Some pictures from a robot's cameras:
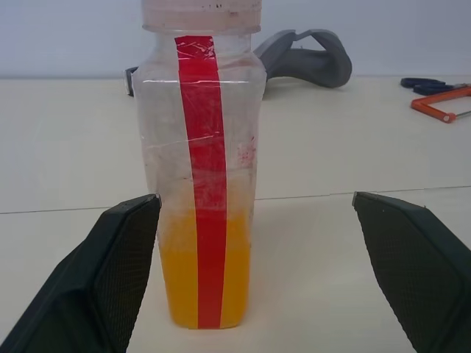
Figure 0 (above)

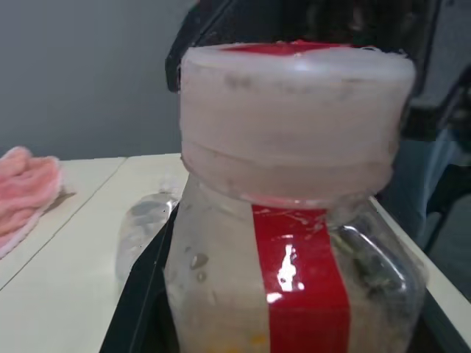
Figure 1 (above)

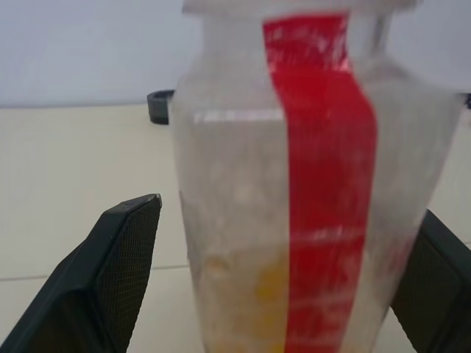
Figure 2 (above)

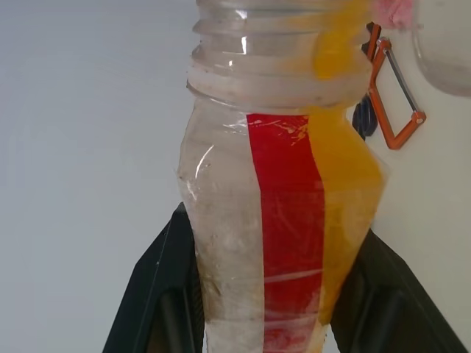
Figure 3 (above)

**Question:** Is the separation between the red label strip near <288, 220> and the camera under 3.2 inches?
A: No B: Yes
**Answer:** B

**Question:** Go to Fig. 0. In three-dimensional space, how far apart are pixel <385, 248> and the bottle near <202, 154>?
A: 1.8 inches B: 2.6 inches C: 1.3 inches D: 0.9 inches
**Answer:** B

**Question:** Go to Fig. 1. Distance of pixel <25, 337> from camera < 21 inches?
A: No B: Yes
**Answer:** B

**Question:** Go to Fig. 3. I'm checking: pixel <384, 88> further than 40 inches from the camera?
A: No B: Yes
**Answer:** A

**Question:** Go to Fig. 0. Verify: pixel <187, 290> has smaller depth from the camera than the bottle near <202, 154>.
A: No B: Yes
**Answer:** A

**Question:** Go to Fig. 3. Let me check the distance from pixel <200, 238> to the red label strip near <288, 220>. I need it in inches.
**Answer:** 0.8 inches

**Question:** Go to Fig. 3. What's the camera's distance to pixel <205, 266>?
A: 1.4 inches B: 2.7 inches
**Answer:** B

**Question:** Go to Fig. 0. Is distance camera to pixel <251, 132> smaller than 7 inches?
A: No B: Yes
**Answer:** B

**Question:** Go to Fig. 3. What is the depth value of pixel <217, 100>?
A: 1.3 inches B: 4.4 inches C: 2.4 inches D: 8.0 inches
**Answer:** C

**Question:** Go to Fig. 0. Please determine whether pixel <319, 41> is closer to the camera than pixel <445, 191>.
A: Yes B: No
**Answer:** B

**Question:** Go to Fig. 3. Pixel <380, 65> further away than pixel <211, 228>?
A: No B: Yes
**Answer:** B

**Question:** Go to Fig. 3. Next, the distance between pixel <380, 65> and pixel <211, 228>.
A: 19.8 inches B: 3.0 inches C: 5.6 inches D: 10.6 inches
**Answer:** A

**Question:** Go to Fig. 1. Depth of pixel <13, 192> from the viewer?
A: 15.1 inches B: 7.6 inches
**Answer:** A

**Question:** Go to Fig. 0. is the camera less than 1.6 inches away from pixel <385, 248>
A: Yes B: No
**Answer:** B

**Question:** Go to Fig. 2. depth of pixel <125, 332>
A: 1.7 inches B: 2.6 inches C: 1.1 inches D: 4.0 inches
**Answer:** B

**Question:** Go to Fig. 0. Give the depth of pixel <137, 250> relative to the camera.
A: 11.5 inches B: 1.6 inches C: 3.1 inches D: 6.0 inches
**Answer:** C

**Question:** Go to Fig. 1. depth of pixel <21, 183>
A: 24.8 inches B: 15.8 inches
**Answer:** B

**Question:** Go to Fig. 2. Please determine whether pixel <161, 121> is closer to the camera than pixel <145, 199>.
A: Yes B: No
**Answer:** B

